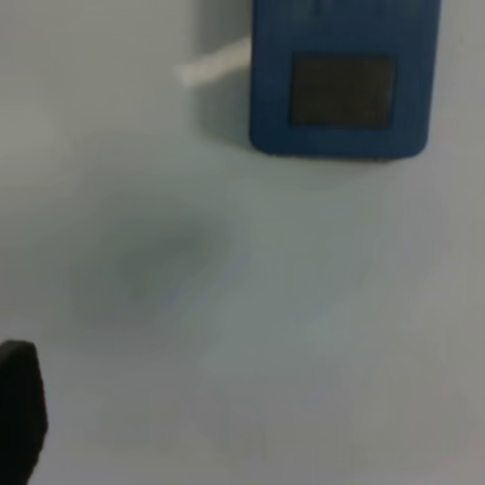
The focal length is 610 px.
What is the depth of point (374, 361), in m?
0.209
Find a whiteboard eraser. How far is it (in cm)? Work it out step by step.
Location: (338, 81)
Endpoints: (252, 74), (433, 80)
Apparent size = sqrt((433 - 252)^2 + (80 - 74)^2) = 181 px
Actual size: about 4.9 cm
Depth = focal length * actual size / apparent size = 610 * 4.9 / 181 = 16.5 cm
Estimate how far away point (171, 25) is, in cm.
17.7
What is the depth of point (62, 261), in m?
0.194
